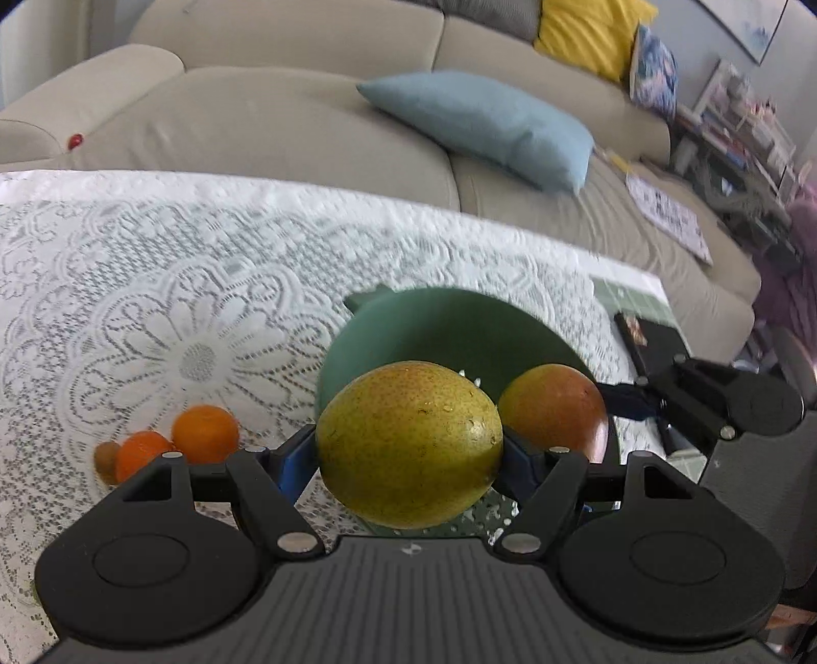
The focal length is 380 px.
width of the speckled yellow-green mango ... 6.0 cm
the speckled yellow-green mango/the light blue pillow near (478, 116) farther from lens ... the light blue pillow
